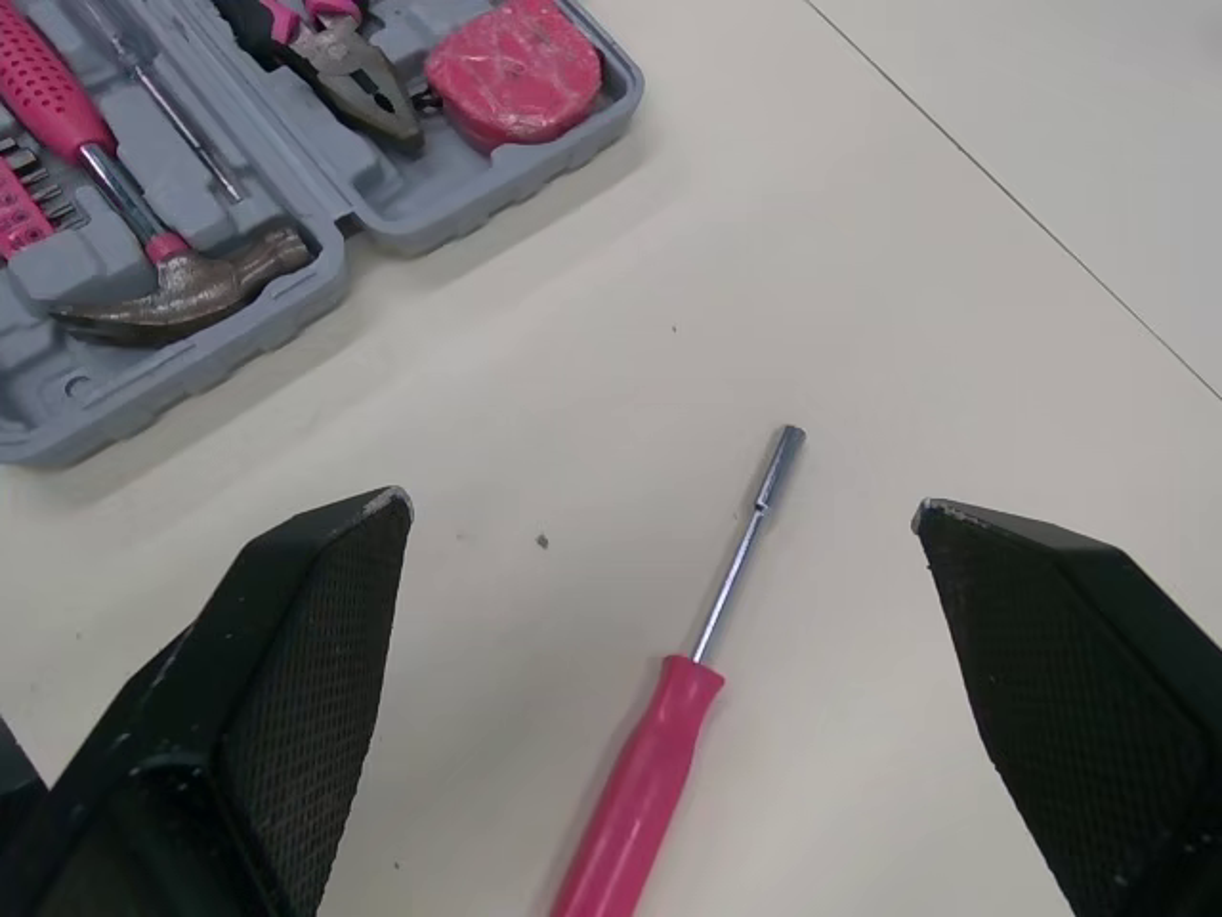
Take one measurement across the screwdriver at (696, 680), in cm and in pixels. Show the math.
Actual size ~ 1.8 cm
Opposite edges: (662, 666), (719, 690)
Size in pixels = sqrt((719 - 662)**2 + (690 - 666)**2) = 62 px
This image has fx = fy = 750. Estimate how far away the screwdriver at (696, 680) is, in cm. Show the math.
Depth = focal length * actual size / size in pixels = 750 * 1.8 / 62 = 21.8 cm
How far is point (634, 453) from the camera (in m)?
0.25
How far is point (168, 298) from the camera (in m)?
0.23
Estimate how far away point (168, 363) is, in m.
0.22
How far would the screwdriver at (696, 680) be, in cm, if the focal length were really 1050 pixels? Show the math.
Depth = focal length * actual size / size in pixels = 1050 * 1.8 / 62 = 30.5 cm
